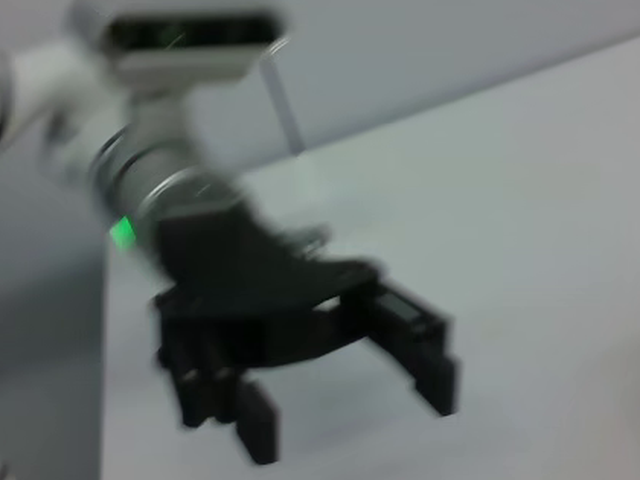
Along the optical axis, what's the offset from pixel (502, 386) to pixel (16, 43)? About 9.5 in.
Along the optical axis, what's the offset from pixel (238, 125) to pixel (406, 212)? About -4.9 in.
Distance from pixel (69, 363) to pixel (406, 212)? About 16.2 in.
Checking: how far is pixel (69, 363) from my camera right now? About 36.8 in.
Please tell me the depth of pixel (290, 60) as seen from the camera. About 32.2 in.
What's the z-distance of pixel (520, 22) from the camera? About 33.0 in.
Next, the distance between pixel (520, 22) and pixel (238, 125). About 10.8 in.
